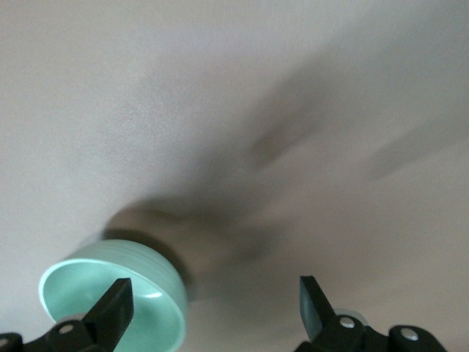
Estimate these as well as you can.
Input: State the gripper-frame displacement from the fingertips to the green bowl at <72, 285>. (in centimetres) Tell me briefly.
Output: You'd move 14.8 cm to the left, 5.9 cm down and 10.6 cm forward.
